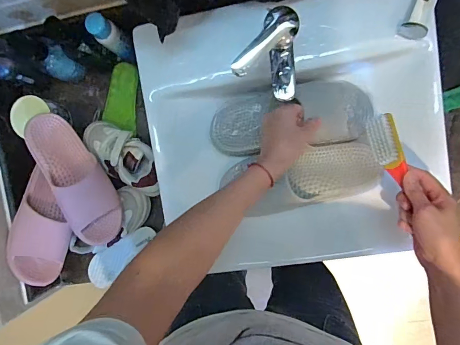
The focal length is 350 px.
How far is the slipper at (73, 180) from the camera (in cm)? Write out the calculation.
Edges: (39, 114), (111, 241)
Real size across the line of sight ≈ 26.8 cm
Apparent size = sqrt((111 - 39)^2 + (241 - 114)^2) = 146 px
Distance = focal length * real size / apparent size = 350 * 26.8 / 146 = 64.2 cm
